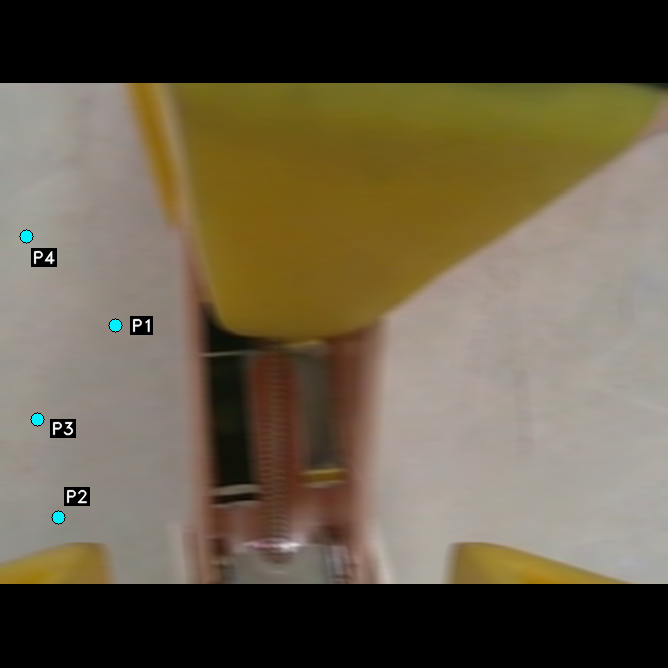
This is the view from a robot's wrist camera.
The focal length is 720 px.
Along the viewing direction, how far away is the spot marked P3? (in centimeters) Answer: 27.2 cm
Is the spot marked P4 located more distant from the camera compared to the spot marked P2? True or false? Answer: True
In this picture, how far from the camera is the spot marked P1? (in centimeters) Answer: 27.6 cm
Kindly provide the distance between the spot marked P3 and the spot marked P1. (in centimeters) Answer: 4.8 cm
